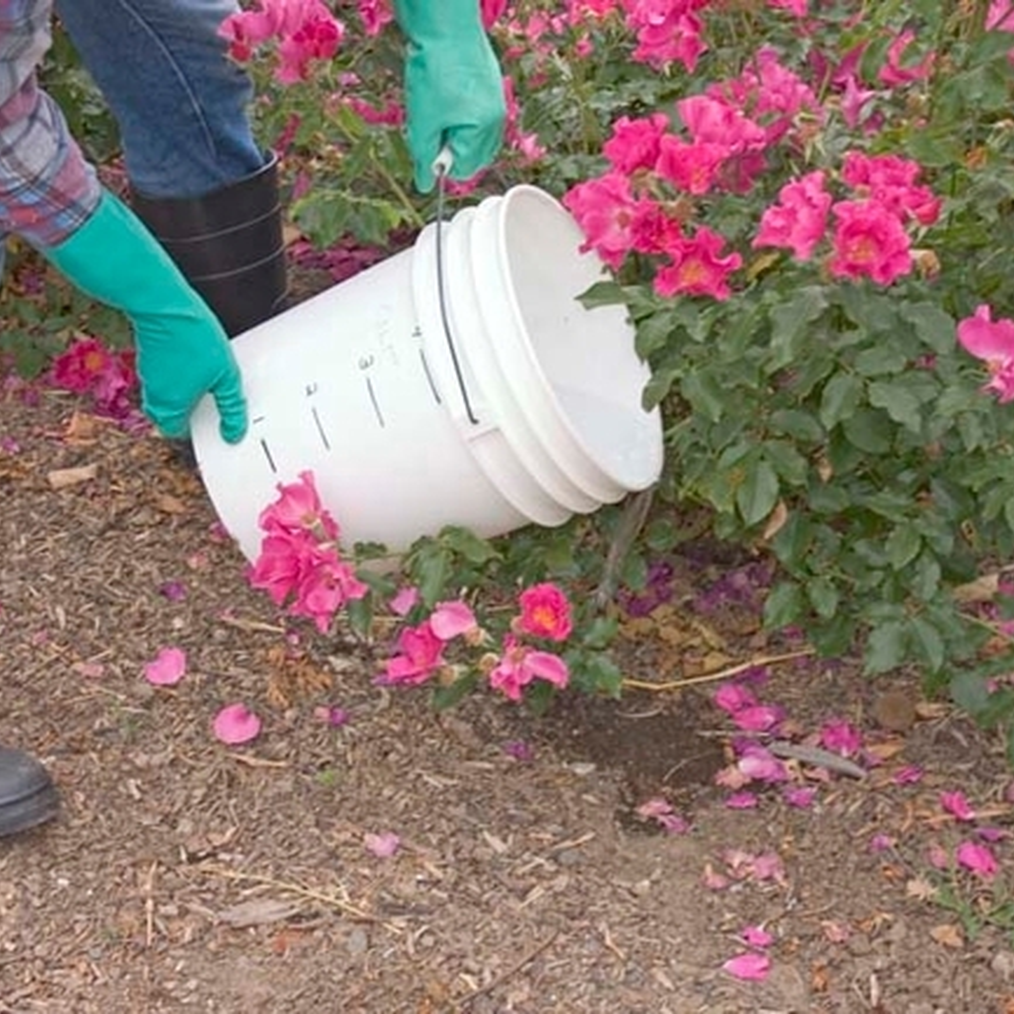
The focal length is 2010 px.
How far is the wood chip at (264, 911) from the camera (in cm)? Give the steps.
Edge pixels: (216, 918), (302, 906)
Actual span ≈ 8.8 cm
Span in the image = √((302 − 216)² + (918 − 906)²) = 87 px
Depth = focal length × actual span / span in the image = 2010 × 8.8 / 87 = 203.3 cm
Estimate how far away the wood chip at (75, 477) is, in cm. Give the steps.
Edge pixels: (47, 481), (97, 472)
Actual span ≈ 6.9 cm
Span in the image = √((97 − 47)² + (481 − 472)²) = 51 px
Depth = focal length × actual span / span in the image = 2010 × 6.9 / 51 = 271.9 cm
